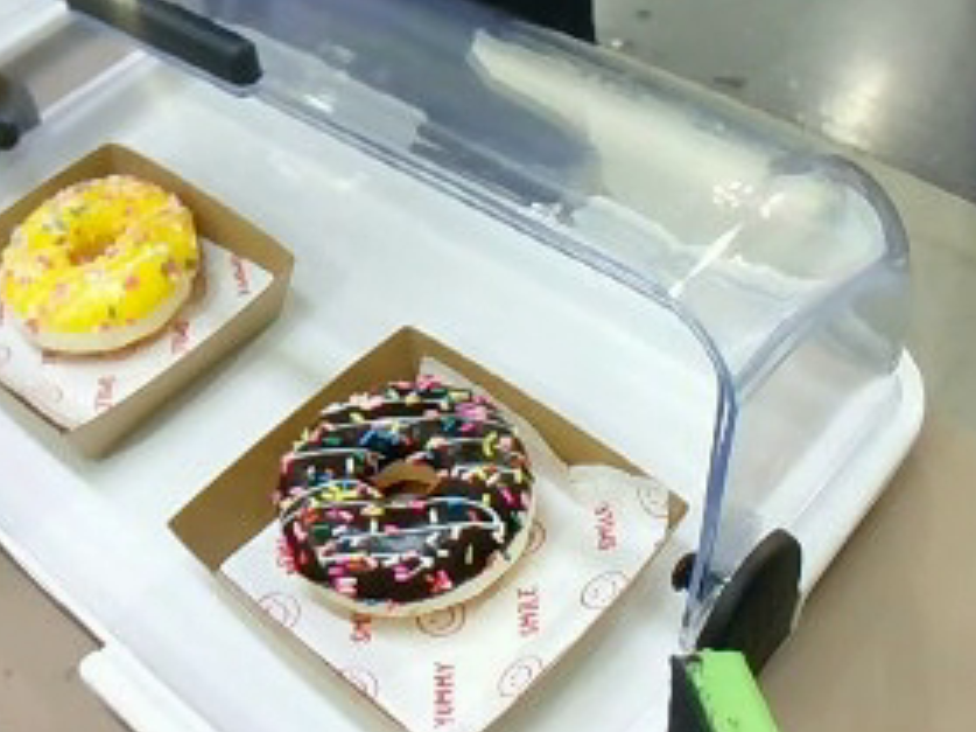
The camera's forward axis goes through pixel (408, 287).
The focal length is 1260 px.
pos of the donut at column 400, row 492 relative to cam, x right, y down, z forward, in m -0.002, 0.074, 0.455
